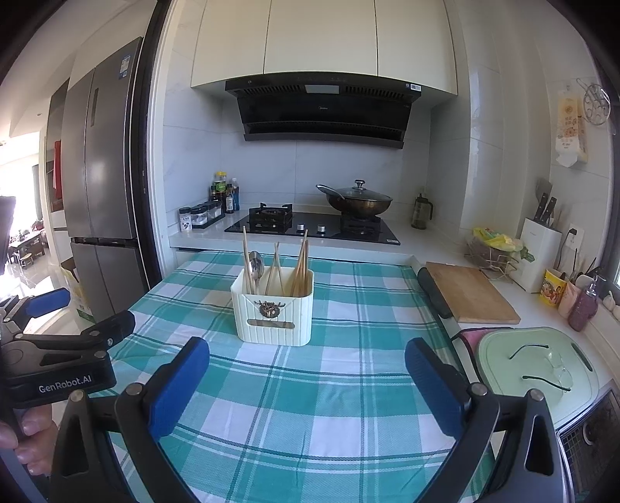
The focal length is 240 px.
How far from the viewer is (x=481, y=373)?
309mm

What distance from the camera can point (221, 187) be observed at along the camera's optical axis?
4.140 feet

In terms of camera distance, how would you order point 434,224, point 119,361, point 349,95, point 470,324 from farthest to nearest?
point 434,224, point 349,95, point 470,324, point 119,361

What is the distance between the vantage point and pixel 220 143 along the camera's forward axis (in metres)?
1.280

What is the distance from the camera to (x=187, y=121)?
89.8 centimetres

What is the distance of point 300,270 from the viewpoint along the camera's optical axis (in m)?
0.546

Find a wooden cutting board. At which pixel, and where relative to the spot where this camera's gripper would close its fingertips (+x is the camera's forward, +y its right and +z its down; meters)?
[467,292], offset (0.420, 0.447, 0.033)

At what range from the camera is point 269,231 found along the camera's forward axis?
1026mm

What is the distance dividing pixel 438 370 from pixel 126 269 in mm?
1356

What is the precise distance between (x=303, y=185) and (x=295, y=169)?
0.109 meters

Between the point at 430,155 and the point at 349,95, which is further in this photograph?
the point at 430,155

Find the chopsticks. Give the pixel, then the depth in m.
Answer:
[300,267], 0.547 m

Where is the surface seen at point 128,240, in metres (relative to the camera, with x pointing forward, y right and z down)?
(0.923, -0.868, -0.136)

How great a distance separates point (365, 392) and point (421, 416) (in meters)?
0.115

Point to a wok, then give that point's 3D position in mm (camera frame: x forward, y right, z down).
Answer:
(359,201), at (967, 225, -280)

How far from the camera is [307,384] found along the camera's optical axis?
0.398 m

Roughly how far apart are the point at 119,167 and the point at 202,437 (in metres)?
1.122

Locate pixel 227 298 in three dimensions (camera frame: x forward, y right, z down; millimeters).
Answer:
(645, -221, 86)

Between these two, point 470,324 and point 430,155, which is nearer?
point 470,324

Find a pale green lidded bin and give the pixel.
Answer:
(537, 366)

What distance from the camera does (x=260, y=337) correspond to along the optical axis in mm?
484
